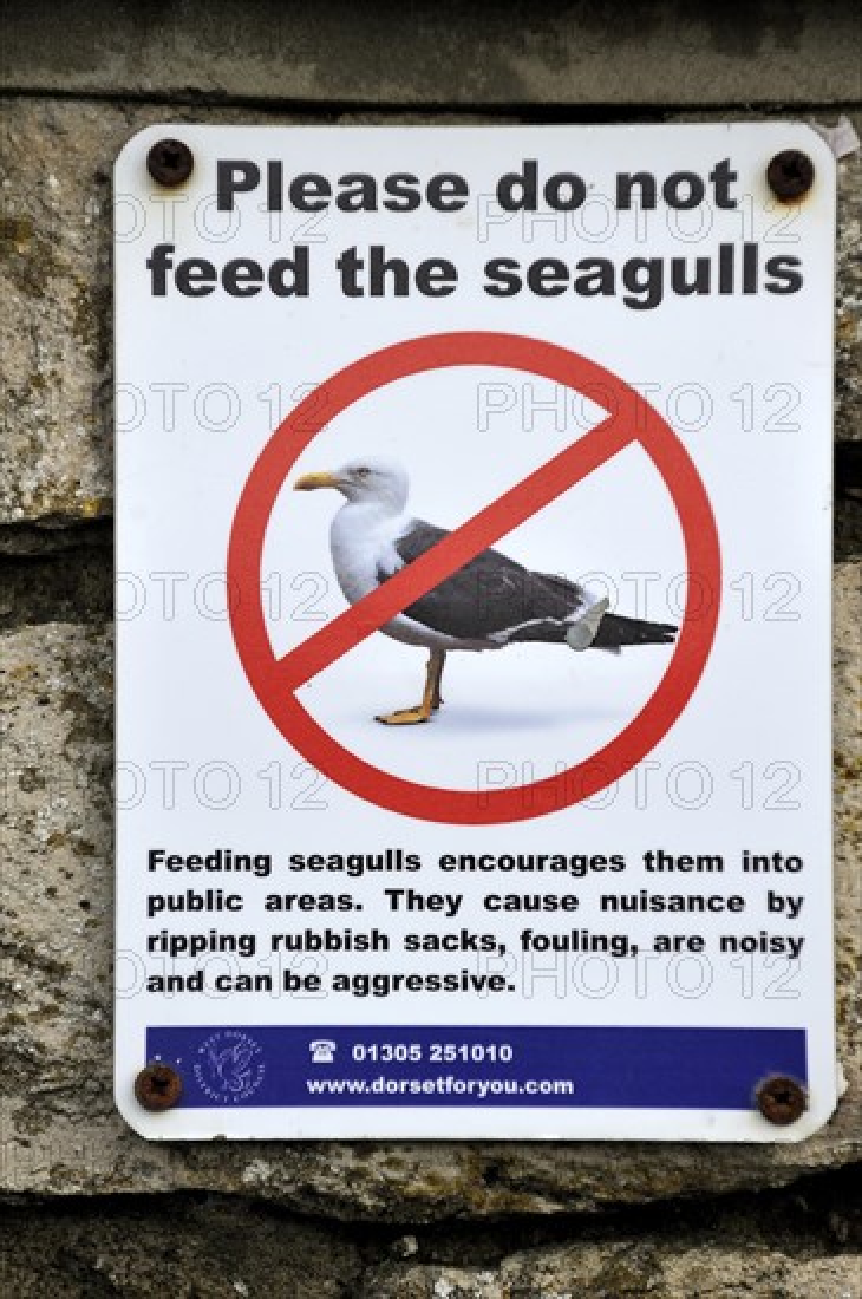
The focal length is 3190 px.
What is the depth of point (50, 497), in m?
0.941
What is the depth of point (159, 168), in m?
0.935
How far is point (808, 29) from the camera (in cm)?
93.8
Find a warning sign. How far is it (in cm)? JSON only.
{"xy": [471, 634], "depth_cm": 93.4}
